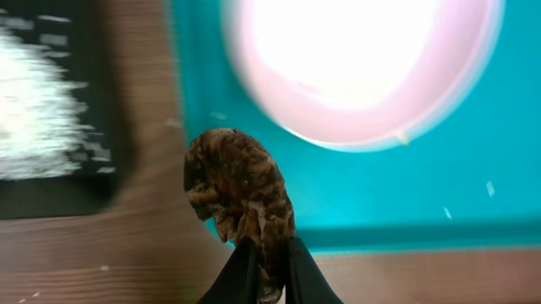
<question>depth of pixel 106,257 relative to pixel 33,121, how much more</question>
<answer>About 0.043 m</answer>
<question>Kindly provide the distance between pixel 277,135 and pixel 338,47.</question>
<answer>About 0.069 m</answer>
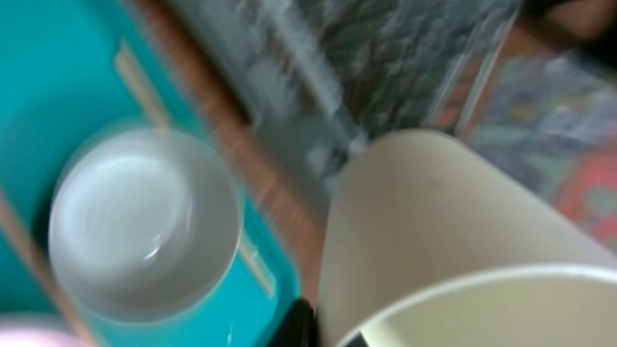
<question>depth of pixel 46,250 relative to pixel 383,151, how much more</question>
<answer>About 0.105 m</answer>
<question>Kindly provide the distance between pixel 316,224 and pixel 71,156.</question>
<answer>About 0.240 m</answer>
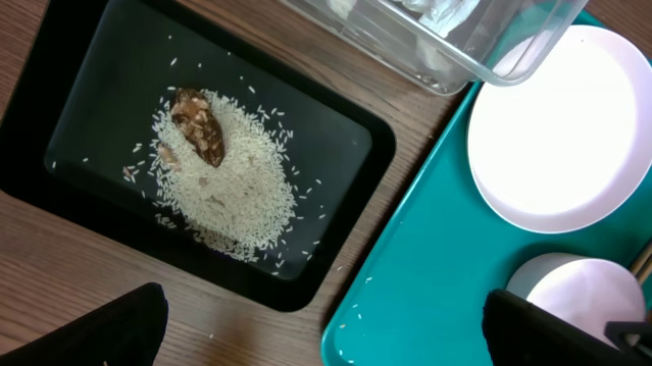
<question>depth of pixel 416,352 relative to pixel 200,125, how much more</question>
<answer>About 0.090 m</answer>
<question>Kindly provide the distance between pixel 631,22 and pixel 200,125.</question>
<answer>About 0.399 m</answer>
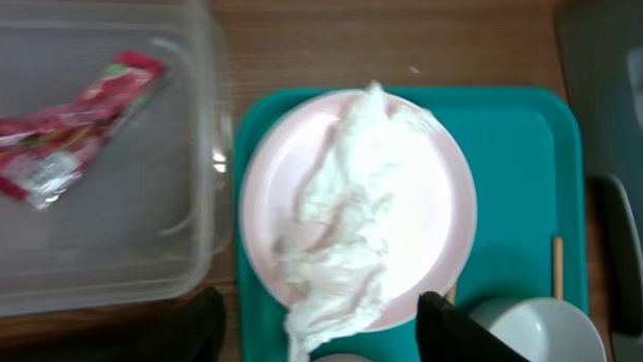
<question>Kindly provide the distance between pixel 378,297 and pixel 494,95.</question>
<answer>About 0.201 m</answer>
